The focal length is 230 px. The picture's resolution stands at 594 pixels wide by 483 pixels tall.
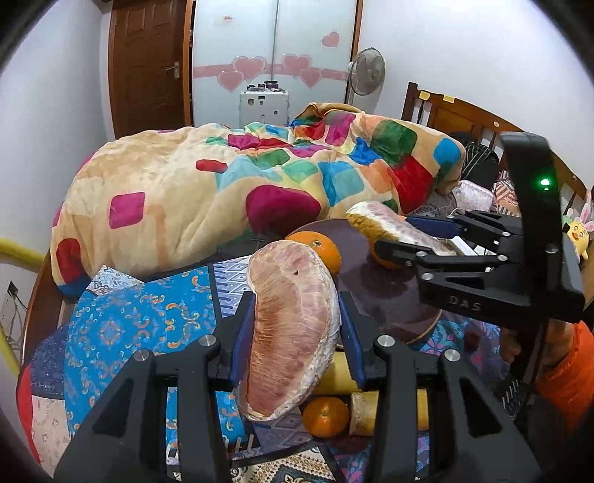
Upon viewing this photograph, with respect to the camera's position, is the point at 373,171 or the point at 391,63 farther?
the point at 391,63

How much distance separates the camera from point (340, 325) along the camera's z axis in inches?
3.95

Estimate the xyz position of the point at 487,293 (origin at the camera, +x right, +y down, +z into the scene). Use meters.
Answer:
(0.103, 0.029, 0.090)

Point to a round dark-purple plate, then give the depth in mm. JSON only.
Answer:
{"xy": [385, 297], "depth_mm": 228}

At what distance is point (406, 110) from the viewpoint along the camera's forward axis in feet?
4.46

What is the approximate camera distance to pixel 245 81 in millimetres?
1540

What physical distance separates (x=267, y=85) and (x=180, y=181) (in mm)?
1447

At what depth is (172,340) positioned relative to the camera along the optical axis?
0.588 ft

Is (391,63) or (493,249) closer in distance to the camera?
(493,249)

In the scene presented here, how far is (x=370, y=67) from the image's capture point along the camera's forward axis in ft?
4.30

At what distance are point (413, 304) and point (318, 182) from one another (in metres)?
0.37

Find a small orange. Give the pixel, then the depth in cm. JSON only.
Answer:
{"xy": [326, 415], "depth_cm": 12.1}

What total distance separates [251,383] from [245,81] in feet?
6.71

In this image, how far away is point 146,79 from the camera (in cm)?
150.8

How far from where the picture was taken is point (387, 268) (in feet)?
0.85

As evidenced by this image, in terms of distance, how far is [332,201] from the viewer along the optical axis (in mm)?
527

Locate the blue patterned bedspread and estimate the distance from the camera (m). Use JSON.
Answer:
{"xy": [122, 327], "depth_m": 0.176}

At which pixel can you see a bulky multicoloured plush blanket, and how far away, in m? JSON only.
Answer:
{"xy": [241, 185], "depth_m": 0.414}

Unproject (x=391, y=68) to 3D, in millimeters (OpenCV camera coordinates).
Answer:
(766, -1393, 1354)

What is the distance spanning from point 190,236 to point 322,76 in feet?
6.67

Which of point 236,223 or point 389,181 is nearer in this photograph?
point 236,223

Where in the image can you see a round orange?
(319, 250)
